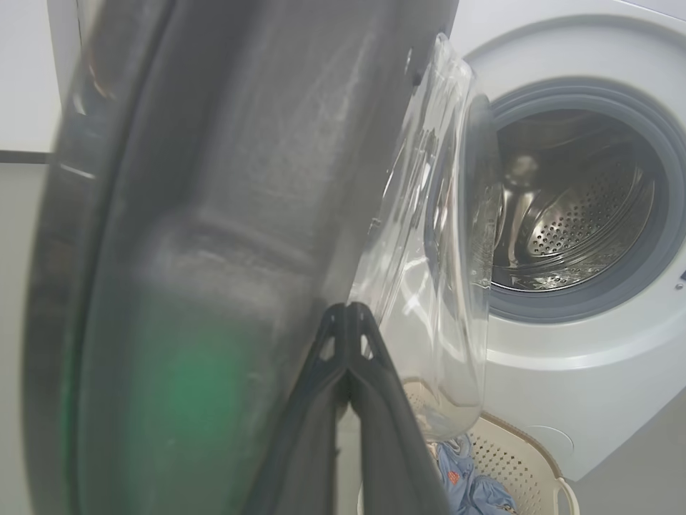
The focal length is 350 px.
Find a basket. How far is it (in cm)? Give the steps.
Pixel: (511, 458)
Opposite edges: (505, 488), (545, 450)
Size in pixels = √((545 − 505)² + (488 − 450)²) = 55 px
True size ≈ 8.9 cm
Depth = focal length × true size / size in pixels = 350 × 8.9 / 55 = 56.6 cm
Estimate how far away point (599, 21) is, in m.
0.360
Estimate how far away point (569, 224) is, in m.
0.488
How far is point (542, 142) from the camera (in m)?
0.439
